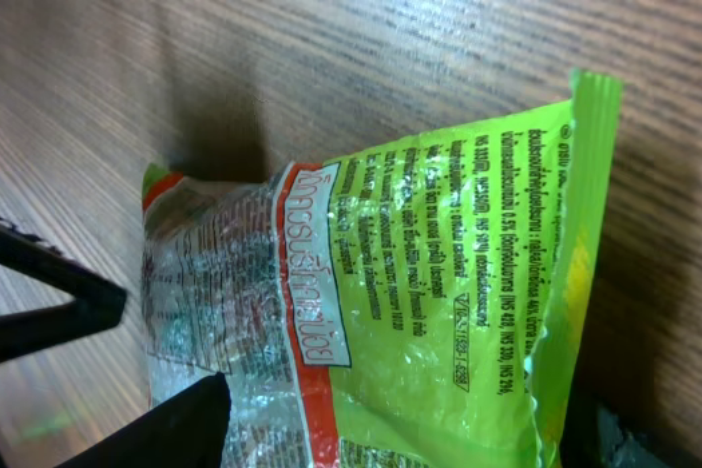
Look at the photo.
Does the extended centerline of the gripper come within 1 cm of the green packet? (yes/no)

no

